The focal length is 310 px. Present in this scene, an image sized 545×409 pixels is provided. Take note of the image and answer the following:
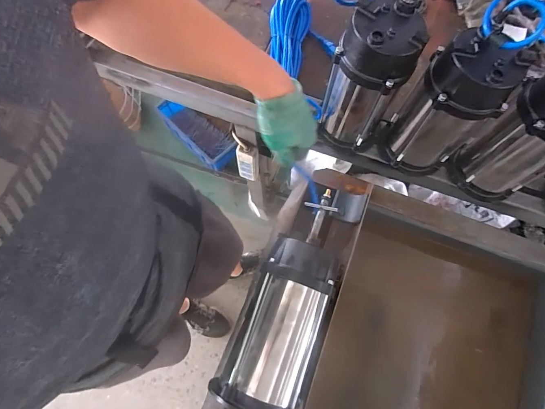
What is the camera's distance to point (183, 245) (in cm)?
46.8

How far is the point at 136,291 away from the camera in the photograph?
1.168ft

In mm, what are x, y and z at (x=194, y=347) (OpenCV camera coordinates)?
(-309, 567, 1238)

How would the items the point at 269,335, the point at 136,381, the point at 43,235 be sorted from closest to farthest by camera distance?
the point at 43,235 < the point at 269,335 < the point at 136,381

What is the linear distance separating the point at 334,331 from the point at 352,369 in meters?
0.095

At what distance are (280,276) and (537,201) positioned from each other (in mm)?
559

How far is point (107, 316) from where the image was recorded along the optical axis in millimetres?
320

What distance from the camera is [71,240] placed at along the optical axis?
0.248 m

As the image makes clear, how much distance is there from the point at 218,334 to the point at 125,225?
107.1 cm

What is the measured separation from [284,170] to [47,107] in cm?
126.4

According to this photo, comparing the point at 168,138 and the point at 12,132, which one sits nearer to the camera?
the point at 12,132

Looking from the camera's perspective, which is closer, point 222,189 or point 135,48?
point 135,48

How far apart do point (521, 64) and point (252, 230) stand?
1.111 m

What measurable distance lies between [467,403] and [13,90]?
2.901 feet

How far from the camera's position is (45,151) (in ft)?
0.671

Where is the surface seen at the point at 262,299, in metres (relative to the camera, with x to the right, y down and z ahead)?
(-0.015, 0.143, 0.463)

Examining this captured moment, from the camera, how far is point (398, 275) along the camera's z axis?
78.9 centimetres

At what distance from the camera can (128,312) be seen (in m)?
0.352

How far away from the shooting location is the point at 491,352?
677mm

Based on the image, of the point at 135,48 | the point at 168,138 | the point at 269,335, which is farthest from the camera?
the point at 168,138

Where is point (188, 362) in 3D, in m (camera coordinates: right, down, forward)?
(-0.324, 0.614, 1.215)

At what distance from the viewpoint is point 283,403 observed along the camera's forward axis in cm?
42.0
